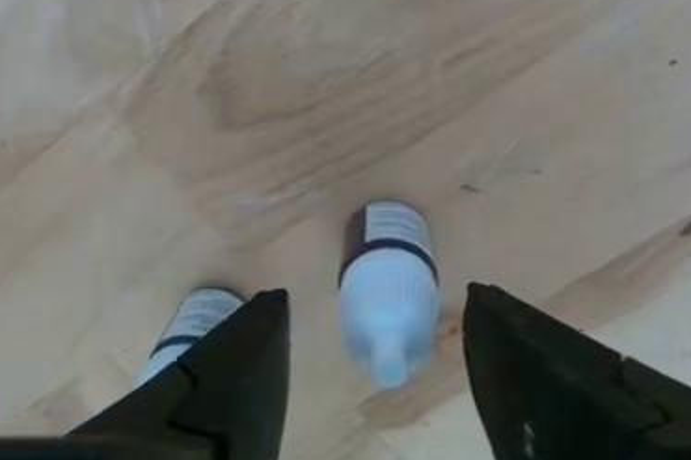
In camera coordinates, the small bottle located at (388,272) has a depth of 4 inches.
